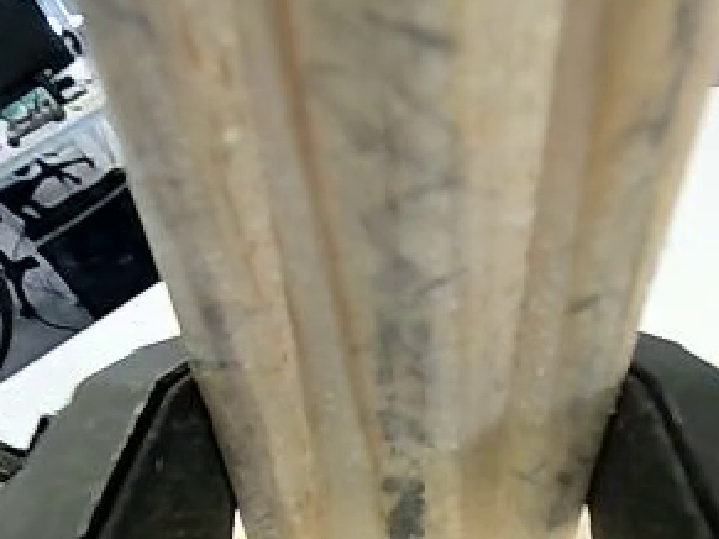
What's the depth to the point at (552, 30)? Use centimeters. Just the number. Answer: 5.3
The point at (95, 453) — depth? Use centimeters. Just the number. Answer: 6.6
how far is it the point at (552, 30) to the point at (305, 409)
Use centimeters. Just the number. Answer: 4.2
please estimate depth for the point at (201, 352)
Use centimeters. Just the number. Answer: 7.0
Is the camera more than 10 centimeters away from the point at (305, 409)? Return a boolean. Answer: false
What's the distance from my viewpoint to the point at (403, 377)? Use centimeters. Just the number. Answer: 6.8
